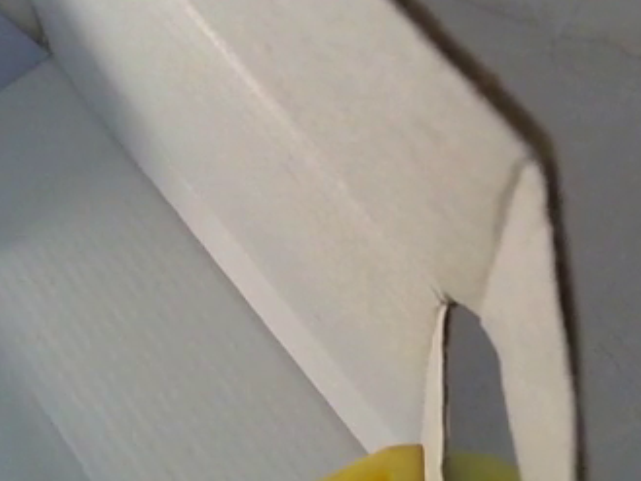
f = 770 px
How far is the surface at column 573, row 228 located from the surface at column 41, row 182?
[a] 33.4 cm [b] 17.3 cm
[b]
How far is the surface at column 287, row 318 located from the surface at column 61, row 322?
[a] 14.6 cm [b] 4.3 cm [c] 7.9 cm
[c]
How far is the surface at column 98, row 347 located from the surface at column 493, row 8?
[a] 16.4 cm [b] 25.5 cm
[a]
